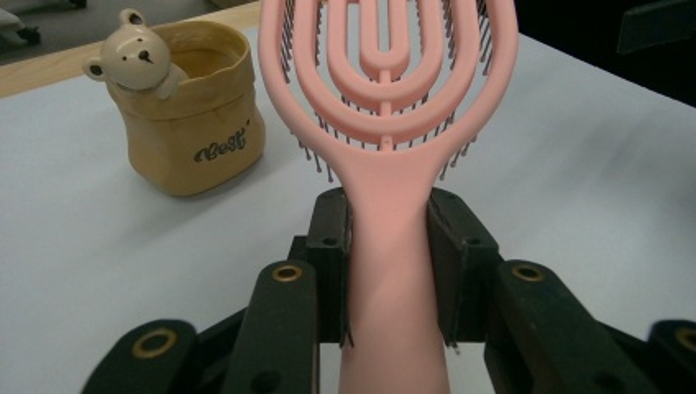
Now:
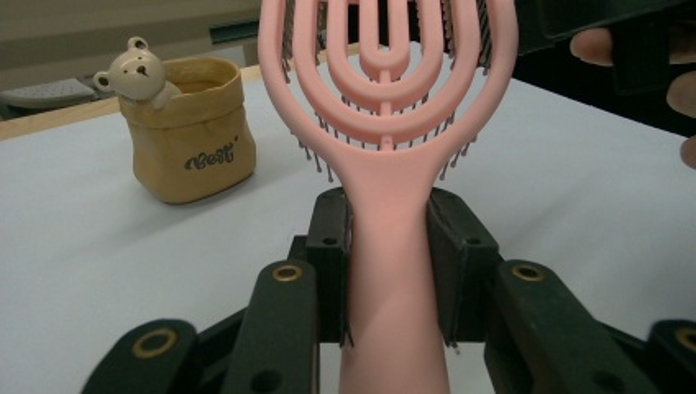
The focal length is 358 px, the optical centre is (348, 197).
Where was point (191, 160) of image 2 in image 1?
[201, 151]
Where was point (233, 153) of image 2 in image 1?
[245, 138]
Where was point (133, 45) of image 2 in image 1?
[127, 20]
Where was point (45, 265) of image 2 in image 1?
[48, 279]
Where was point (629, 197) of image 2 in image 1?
[639, 173]
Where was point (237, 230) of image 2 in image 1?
[258, 226]
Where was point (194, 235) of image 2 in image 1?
[212, 234]
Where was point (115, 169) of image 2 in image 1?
[100, 153]
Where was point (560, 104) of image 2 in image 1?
[566, 63]
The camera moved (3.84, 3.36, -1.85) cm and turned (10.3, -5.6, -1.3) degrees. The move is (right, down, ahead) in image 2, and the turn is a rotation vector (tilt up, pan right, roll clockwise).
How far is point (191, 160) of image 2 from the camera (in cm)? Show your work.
In image 1: (201, 151)
Lens distortion: small
With the camera's turn undone = (201, 151) rotated by (-10.3, 5.6, 1.3) degrees = (242, 213)
Shift in y = 213 - 160 = 53 px
Pixels from centre = 213 - 197 = 16 px
Depth = (focal length * move down - pixels from centre * move ahead) / shift = (358 * 3.36 - 16 * (-1.85)) / 53 = (1202.88 - (-29.6)) / 53 = 1232.48 / 53 = 23.3 cm
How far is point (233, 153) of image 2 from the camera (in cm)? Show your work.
In image 1: (245, 138)
Lens distortion: small
With the camera's turn undone = (245, 138) rotated by (-10.3, 5.6, 1.3) degrees = (284, 202)
Shift in x = 284 - 233 = 51 px
Pixels from centre = 284 - 348 = -64 px
Depth = (focal length * move right - pixels from centre * move ahead) / shift = (358 * 3.84 - (-64) * (-1.85)) / 51 = (1374.72 - 118.4) / 51 = 1256.32 / 51 = 24.6 cm
